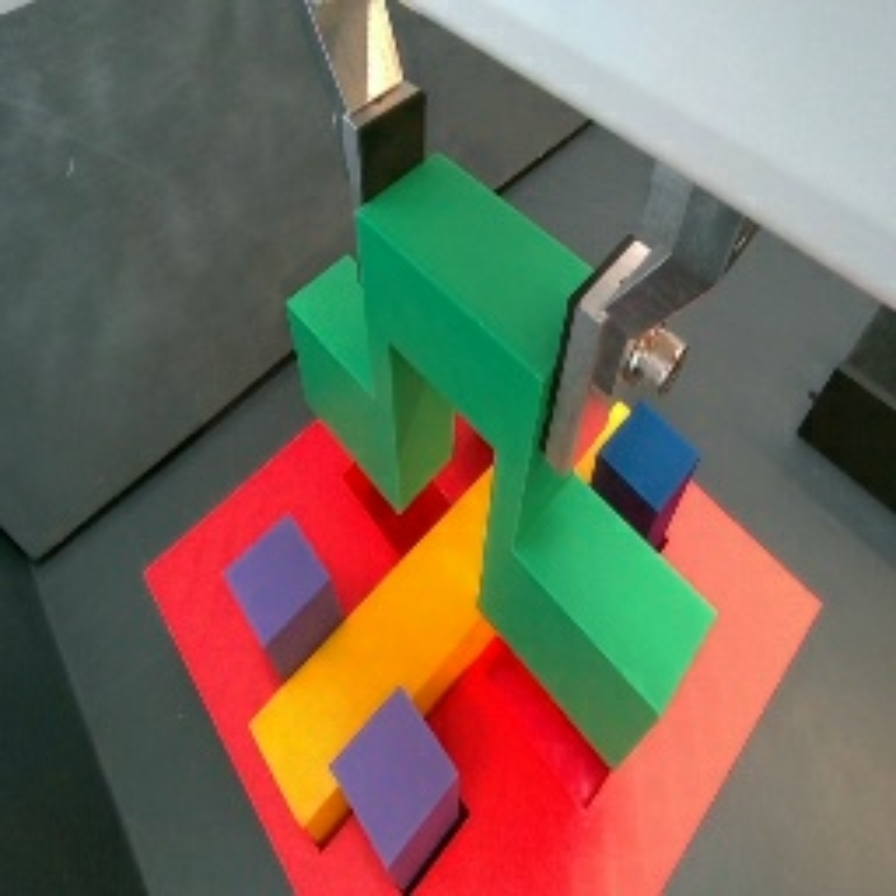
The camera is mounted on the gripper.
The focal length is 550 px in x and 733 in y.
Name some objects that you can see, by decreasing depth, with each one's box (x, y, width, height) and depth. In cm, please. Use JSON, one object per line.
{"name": "black block", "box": [798, 308, 98, 203], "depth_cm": 32.4}
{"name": "yellow block", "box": [252, 472, 242, 372], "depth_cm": 22.1}
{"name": "blue block", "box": [592, 402, 108, 144], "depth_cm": 21.9}
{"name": "red square board", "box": [147, 424, 672, 472], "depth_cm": 21.1}
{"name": "purple block", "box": [224, 518, 119, 161], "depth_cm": 20.0}
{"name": "purple block", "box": [332, 690, 126, 199], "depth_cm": 17.1}

